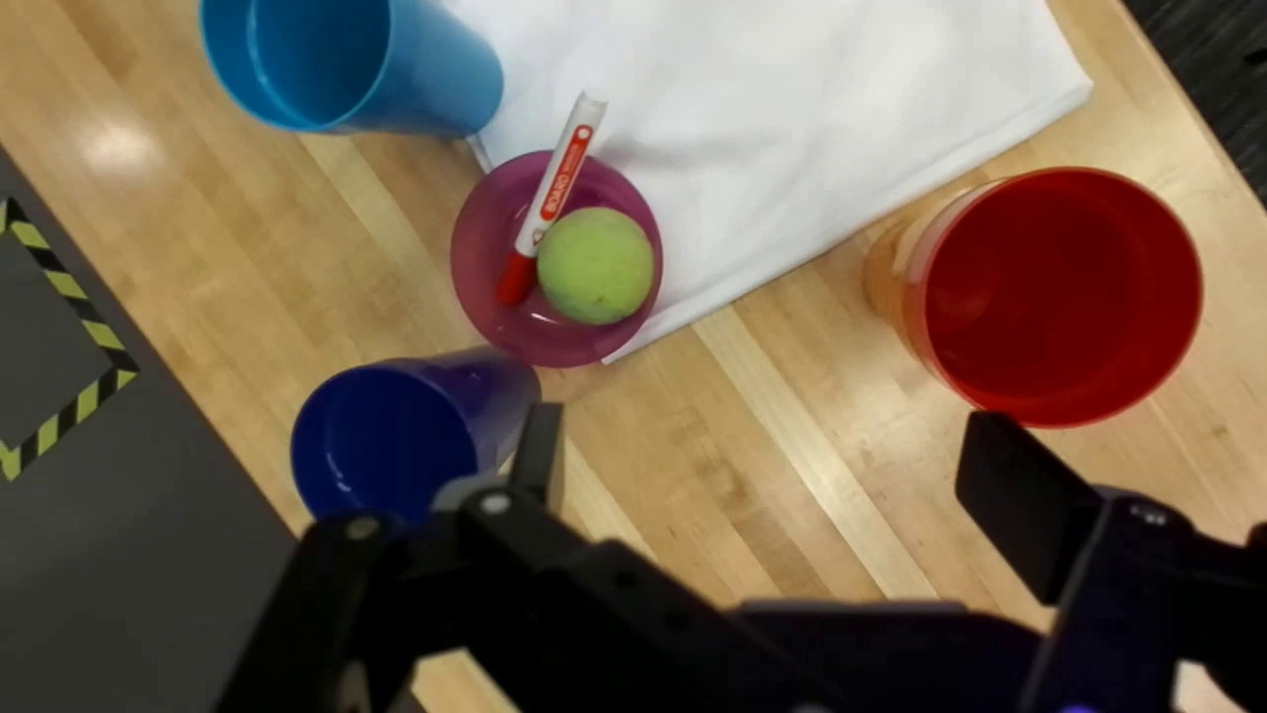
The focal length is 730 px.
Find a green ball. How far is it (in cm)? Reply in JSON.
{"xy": [596, 266], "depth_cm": 37.5}
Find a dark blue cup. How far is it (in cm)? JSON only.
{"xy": [387, 441], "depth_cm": 35.7}
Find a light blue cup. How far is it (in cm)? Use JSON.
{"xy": [445, 68], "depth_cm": 35.4}
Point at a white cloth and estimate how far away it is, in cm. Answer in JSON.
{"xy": [791, 110], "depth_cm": 41.1}
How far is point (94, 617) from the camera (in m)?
1.832
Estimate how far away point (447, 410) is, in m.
0.357
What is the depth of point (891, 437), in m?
0.436
